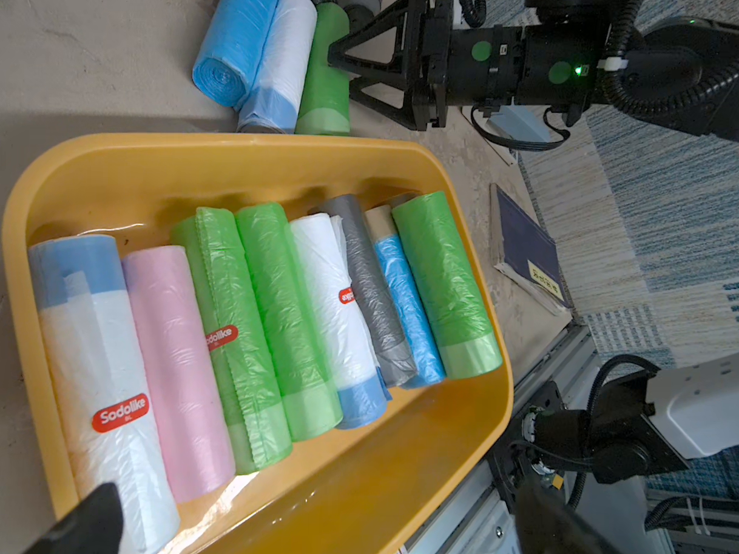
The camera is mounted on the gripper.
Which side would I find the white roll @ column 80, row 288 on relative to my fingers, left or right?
left
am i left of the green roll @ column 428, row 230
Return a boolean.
True
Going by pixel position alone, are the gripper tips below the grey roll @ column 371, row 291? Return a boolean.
True
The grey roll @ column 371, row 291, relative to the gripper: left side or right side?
right
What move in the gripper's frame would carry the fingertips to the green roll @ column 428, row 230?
89 millimeters right, then 40 millimeters down, then 253 millimeters forward
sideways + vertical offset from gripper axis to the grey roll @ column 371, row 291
39 millimeters right, then 73 millimeters down
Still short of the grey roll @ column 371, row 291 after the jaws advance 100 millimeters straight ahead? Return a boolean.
True
